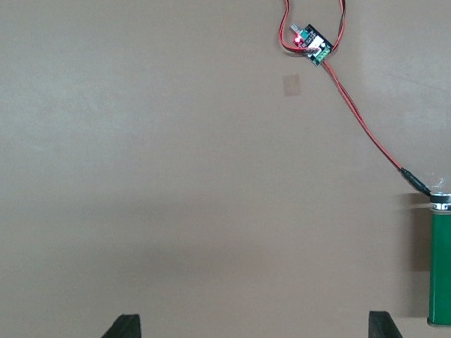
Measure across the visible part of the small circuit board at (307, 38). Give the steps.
Physical size ≈ 6.3 cm
Edge pixels: (294, 25), (325, 56)
Size in the image = √((325 - 294)² + (56 - 25)²) = 44 px
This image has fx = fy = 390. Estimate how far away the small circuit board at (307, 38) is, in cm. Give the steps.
Distance = focal length × physical size / size in the image = 390 × 6.3 / 44 = 55.8 cm
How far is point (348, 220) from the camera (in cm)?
57.2
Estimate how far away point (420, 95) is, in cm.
55.2
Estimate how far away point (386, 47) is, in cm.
54.7
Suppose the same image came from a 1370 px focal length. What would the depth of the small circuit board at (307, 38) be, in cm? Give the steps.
Distance = focal length × physical size / size in the image = 1370 × 6.3 / 44 = 196.2 cm
